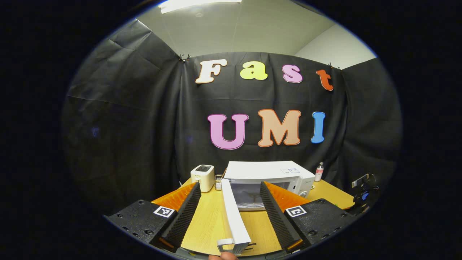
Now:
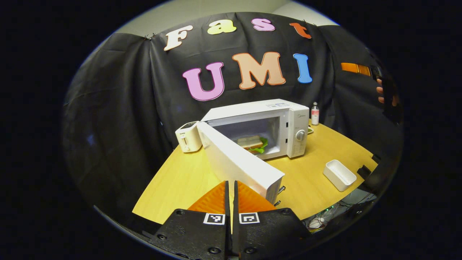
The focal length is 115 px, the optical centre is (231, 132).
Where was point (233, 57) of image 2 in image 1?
[259, 112]
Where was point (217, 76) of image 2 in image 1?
[240, 128]
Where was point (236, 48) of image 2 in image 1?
[263, 101]
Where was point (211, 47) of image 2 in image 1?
[240, 94]
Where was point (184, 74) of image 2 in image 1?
[209, 117]
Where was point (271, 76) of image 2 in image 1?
[289, 136]
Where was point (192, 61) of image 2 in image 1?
[219, 105]
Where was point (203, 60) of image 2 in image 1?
[230, 108]
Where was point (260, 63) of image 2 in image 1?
[281, 121]
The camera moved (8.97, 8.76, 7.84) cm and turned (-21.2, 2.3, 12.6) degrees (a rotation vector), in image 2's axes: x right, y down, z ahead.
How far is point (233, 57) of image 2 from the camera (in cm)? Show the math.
Same point in image 1: (259, 112)
Lens distortion: too large to triangulate
Depth by eye ~ 64.4 cm
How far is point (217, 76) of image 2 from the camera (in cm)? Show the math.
Same point in image 1: (240, 128)
Lens distortion: too large to triangulate
Depth by eye ~ 71.7 cm
